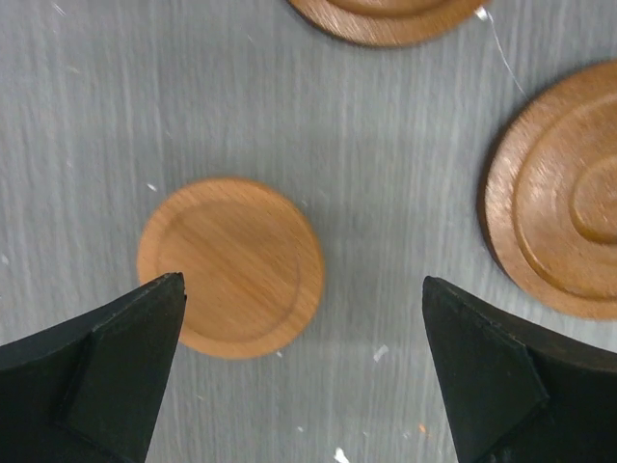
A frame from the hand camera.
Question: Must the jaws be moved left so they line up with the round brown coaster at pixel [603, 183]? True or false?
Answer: false

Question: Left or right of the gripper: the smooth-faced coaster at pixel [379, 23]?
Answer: right

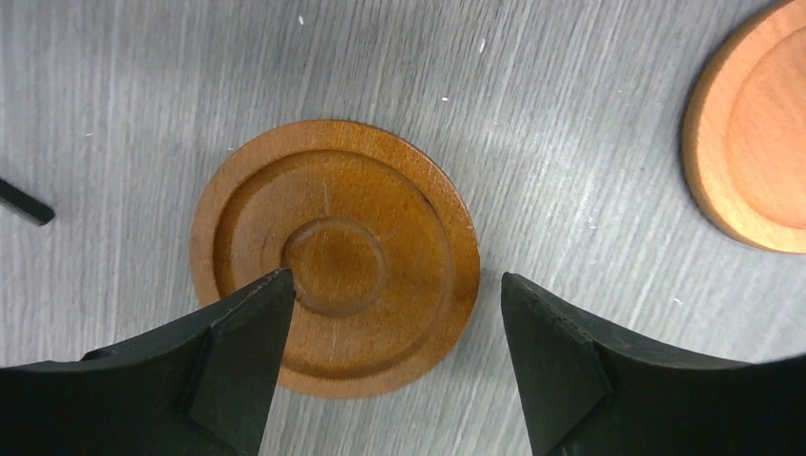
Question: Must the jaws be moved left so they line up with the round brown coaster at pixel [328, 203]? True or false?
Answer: true

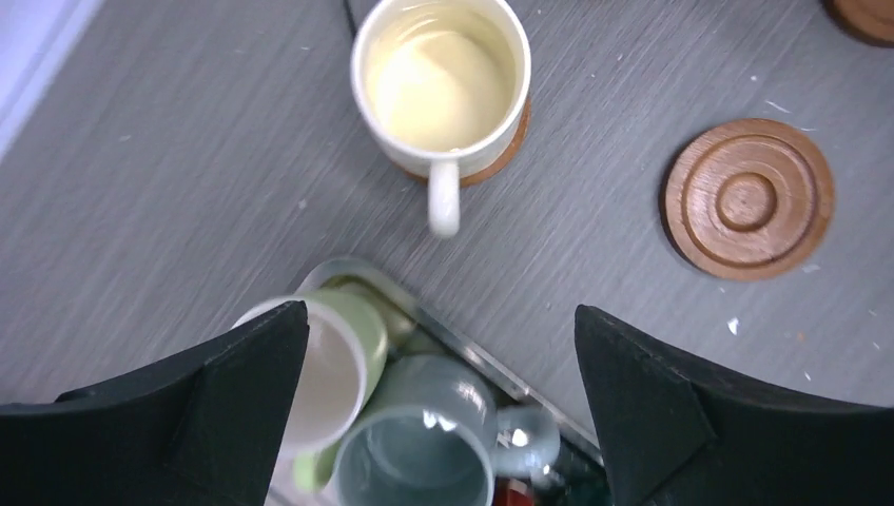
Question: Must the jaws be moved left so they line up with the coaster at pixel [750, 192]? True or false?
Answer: false

